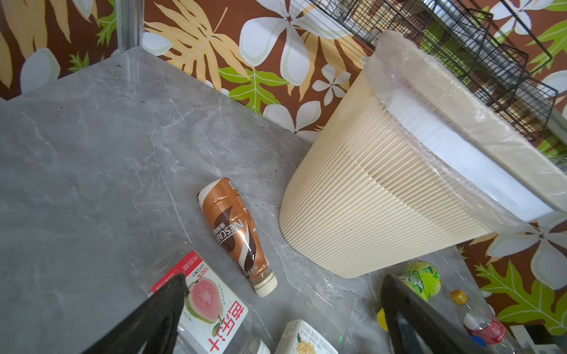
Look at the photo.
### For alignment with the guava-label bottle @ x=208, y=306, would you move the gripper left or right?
I'm going with left.

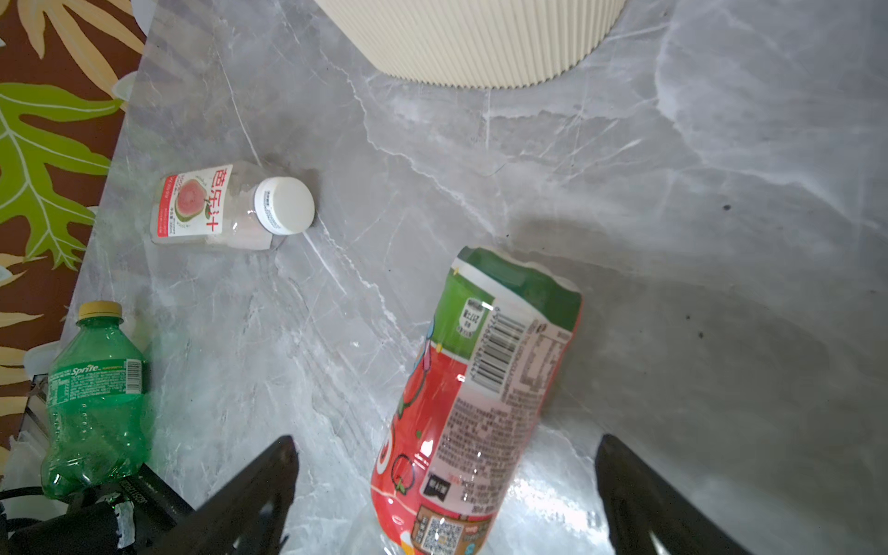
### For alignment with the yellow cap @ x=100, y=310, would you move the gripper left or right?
I'm going with left.

